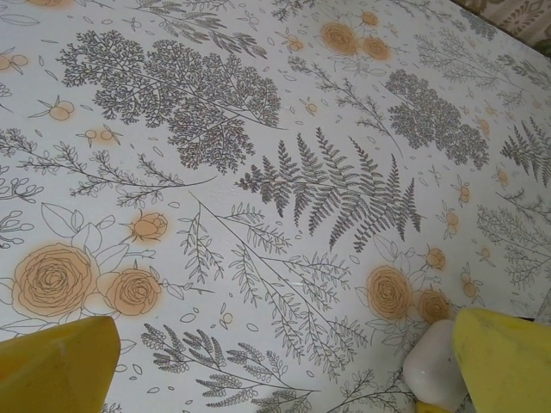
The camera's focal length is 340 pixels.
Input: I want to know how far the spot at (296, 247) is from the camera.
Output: around 0.236 m
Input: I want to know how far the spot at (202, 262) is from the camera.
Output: around 0.211 m
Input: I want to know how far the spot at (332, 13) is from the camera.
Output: around 0.332 m
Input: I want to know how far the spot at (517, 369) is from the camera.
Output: around 0.072 m
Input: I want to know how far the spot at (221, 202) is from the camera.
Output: around 0.228 m
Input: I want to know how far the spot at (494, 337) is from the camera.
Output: around 0.078 m
